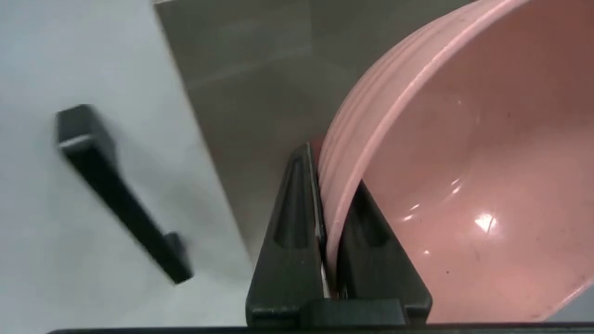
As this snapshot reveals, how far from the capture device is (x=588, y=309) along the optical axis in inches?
13.55
